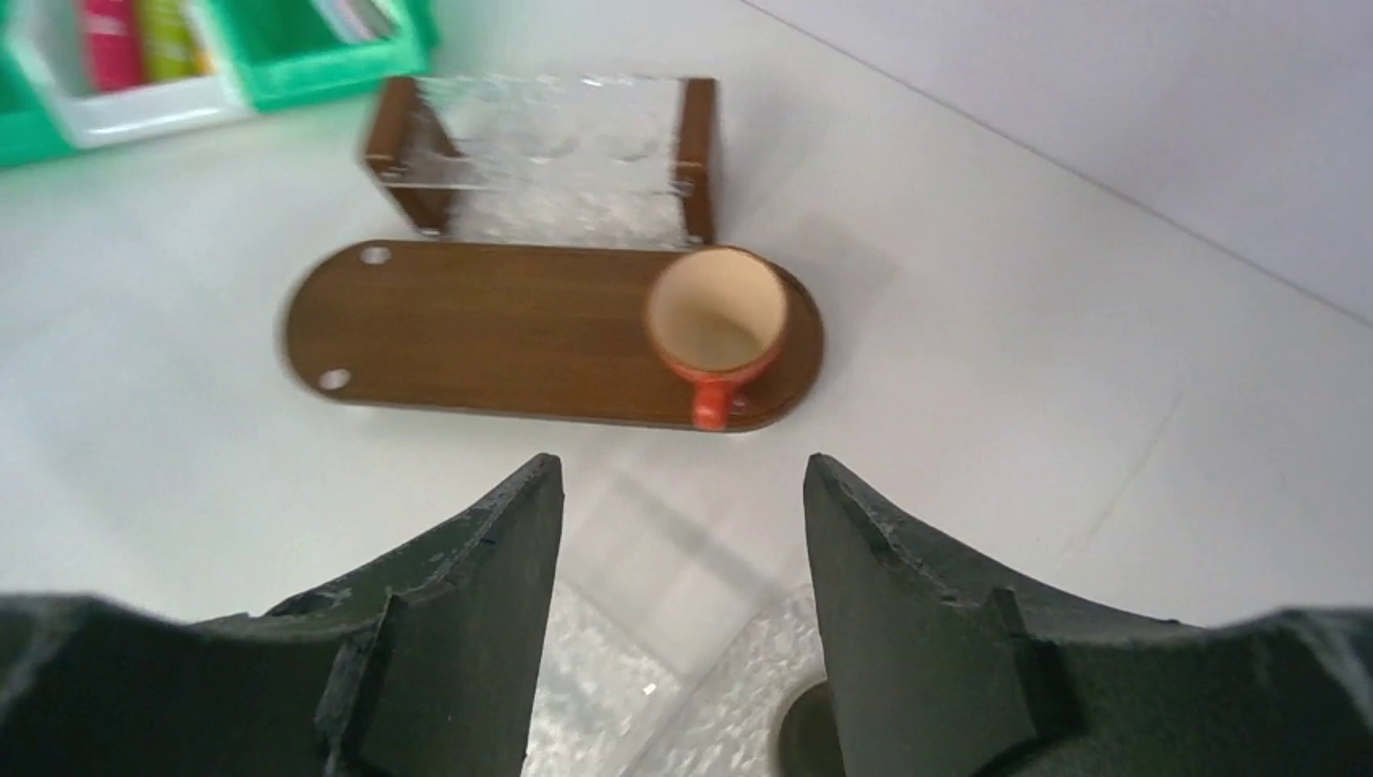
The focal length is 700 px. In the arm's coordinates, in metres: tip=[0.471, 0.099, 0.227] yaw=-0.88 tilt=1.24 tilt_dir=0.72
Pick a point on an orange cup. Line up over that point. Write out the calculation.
Orange cup: pixel (716, 324)
Spot straight below the gripper: (734, 568)
Error right in the picture ≈ -0.002 m
Error up in the picture ≈ 0.099 m
Picture right, in the arm's axes = (cos(yaw), sin(yaw)) = (cos(-0.88), sin(-0.88)) = (0.637, -0.771)
Picture up, in the arm's axes = (-sin(yaw), cos(yaw)) = (0.771, 0.637)
Move = error right · picture right + error up · picture up = -0.002 · (0.637, -0.771) + 0.099 · (0.771, 0.637) = (0.075, 0.065) m
Goal = tip + move = (0.471, 0.099) + (0.075, 0.065) = (0.546, 0.164) m
Length of the move = √(0.075² + 0.065²) = 0.099 m
Lined up already (within 0.02 m)? 0.099 ≥ 0.02, so no
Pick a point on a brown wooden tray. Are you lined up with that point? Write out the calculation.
Brown wooden tray: pixel (468, 334)
Spot straight below the gripper: (734, 568)
Error right in the picture ≈ -0.141 m
Error up in the picture ≈ 0.124 m
Picture right, in the arm's axes = (cos(yaw), sin(yaw)) = (cos(-0.88), sin(-0.88)) = (0.637, -0.771)
Picture up, in the arm's axes = (-sin(yaw), cos(yaw)) = (0.771, 0.637)
Move = error right · picture right + error up · picture up = -0.141 · (0.637, -0.771) + 0.124 · (0.771, 0.637) = (0.006, 0.188) m
Goal = tip + move = (0.471, 0.099) + (0.006, 0.188) = (0.477, 0.287) m
Length of the move = √(0.006² + 0.188²) = 0.188 m
Lined up (within 0.02 m)? 0.188 ≥ 0.02, so no
